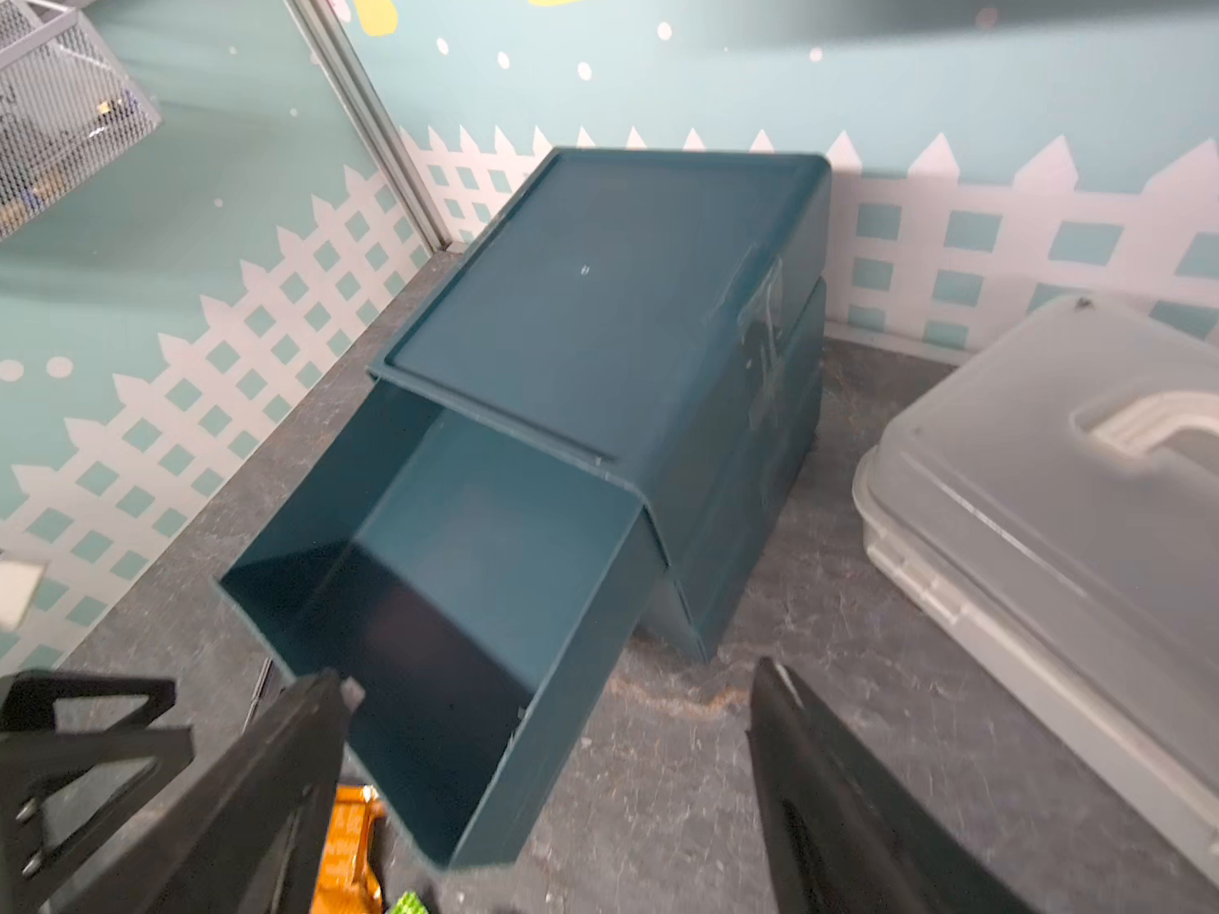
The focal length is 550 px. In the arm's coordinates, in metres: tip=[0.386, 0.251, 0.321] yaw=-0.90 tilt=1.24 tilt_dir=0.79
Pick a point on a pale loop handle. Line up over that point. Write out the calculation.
Pale loop handle: at (1169, 413)
Where the gripper would land: (721, 887)
Gap right in the picture: about 0.243 m
Gap up in the picture: about 0.142 m
Picture right, in the arm's axes = (cos(yaw), sin(yaw)) = (cos(-0.90), sin(-0.90)) = (0.622, -0.783)
Picture up, in the arm's axes = (-sin(yaw), cos(yaw)) = (0.783, 0.622)
Move = gap right * picture right + gap up * picture up = 0.243 * (0.622, -0.783) + 0.142 * (0.783, 0.622) = (0.262, -0.102) m
Target = tip + move = (0.386, 0.251) + (0.262, -0.102) = (0.648, 0.149) m
Length of the move = sqrt(0.262^2 + (-0.102)^2) = 0.281 m
Lined up before moving (within 0.02 m)? 0.281 >= 0.02, so no
